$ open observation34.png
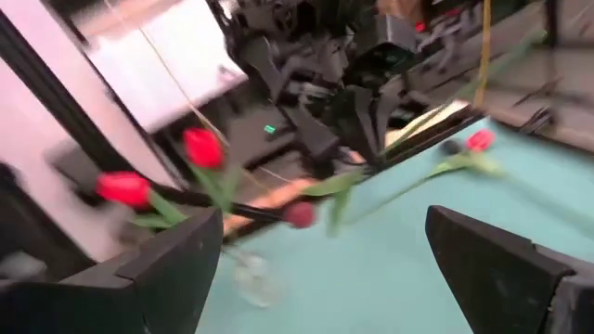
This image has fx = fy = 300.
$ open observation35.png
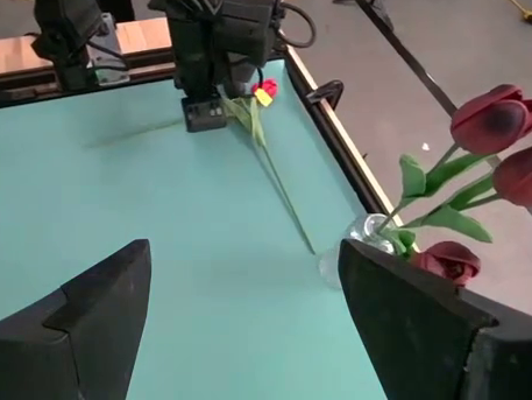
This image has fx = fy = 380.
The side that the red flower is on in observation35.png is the right.
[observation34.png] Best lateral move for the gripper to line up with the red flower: left.
